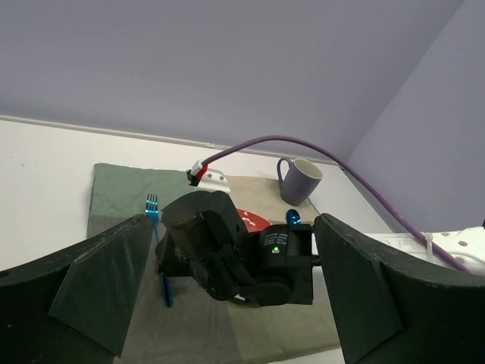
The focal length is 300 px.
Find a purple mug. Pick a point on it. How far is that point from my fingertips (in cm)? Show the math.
Where the fingertips would meet: at (232, 218), depth ≈ 14.9 cm
Purple mug: at (304, 176), depth ≈ 70.4 cm
Forward = object depth − fingertip depth = 70.4 − 14.9 = 55.5 cm
Right of the fingertips ≈ 14.7 cm
Down from the fingertips ≈ -4.0 cm
Distance = √(forward² + right² + down²) = √(55.5² + 14.7² + (-4.0)²) = 57.6 cm
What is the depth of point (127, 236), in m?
0.121
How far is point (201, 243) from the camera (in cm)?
30.0
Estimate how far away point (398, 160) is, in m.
0.931
